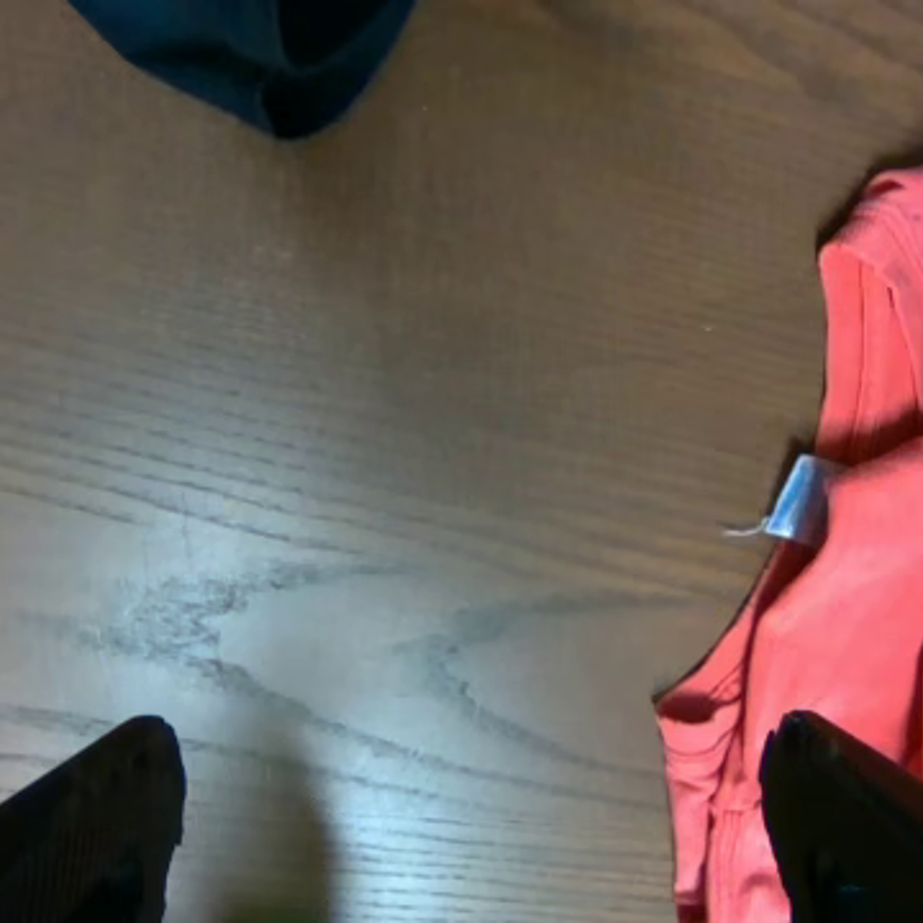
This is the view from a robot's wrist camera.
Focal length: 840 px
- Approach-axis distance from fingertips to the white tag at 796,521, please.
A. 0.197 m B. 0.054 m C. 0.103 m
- A
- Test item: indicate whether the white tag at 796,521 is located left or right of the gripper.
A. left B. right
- B
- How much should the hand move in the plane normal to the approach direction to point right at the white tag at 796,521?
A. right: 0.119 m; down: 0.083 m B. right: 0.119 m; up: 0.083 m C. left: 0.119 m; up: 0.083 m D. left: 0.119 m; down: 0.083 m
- A
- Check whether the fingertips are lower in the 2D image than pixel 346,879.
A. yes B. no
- B
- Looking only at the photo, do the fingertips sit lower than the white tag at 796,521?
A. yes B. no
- A
